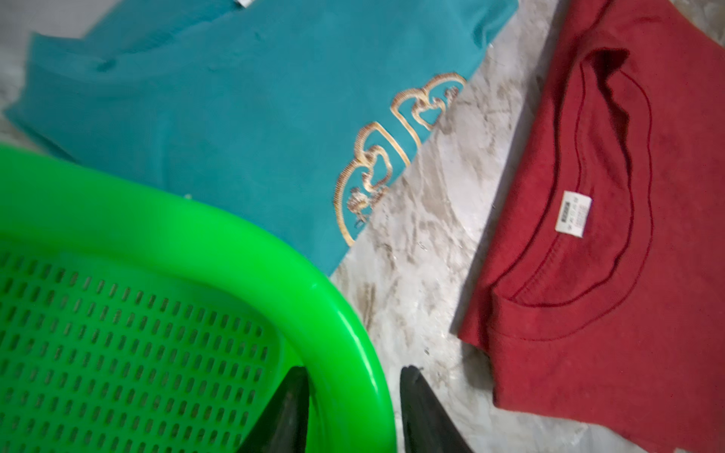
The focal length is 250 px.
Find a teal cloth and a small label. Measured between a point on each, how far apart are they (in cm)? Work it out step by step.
Teal cloth: pixel (217, 101), depth ≈ 14.0 cm
Small label: pixel (575, 202), depth ≈ 16.8 cm
Difference across the image ≈ 22.6 cm
Depth difference = 16.8 - 14.0 = 2.8 cm
Straight-line distance = √(difference across the image² + depth difference²) = √(22.6² + 2.8²) = 22.8 cm
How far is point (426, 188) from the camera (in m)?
0.172
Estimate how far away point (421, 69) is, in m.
0.158
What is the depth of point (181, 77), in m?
0.138
